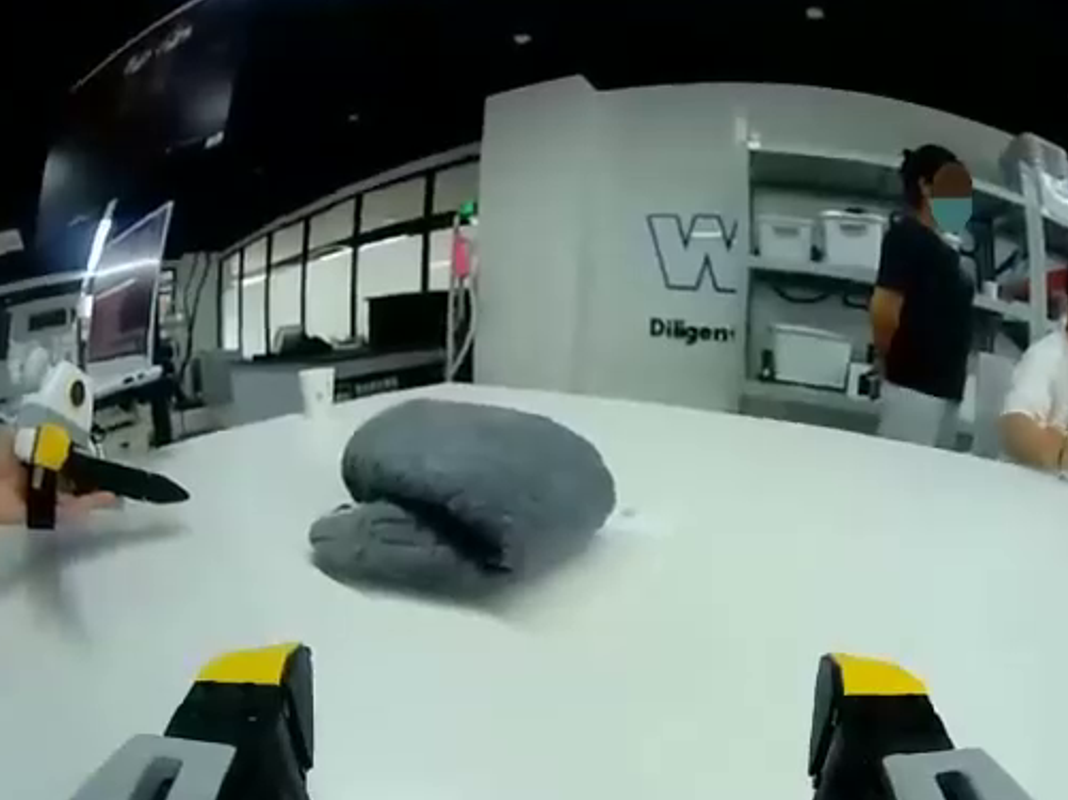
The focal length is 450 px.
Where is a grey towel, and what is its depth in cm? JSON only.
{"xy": [474, 496], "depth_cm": 26.2}
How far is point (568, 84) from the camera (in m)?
2.203
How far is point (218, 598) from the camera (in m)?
0.226
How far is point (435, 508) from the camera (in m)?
0.261
